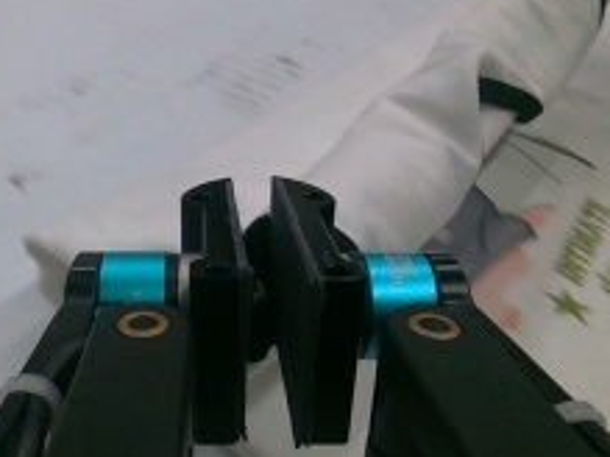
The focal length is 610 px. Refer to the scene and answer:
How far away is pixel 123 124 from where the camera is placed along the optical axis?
0.28m

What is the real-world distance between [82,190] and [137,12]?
19.1 centimetres

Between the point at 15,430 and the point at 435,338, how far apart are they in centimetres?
4.8

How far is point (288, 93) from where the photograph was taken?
334 mm

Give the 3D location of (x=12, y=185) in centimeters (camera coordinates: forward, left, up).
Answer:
(23.2, 12.0, 1.8)

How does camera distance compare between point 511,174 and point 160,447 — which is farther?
point 511,174

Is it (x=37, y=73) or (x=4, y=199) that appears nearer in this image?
(x=4, y=199)

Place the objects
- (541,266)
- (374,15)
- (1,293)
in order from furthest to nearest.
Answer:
(374,15) > (541,266) > (1,293)

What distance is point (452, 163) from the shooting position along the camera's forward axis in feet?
0.72

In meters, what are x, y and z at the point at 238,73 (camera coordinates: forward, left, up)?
(0.342, 0.039, 0.088)

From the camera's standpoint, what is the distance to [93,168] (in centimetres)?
25.2

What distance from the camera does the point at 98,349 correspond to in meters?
0.07

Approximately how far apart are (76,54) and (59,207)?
136mm

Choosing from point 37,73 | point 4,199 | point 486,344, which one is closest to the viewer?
point 486,344

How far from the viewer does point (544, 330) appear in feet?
0.79

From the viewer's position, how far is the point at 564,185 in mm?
318

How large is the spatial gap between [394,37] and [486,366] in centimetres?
38.8

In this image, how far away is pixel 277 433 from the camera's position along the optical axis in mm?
174

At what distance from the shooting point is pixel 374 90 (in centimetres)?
35.6

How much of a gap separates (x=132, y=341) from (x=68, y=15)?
351mm

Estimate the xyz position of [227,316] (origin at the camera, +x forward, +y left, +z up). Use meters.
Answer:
(0.084, 0.011, -0.012)

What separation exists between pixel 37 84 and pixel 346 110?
6.38 inches

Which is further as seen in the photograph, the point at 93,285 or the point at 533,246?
the point at 533,246
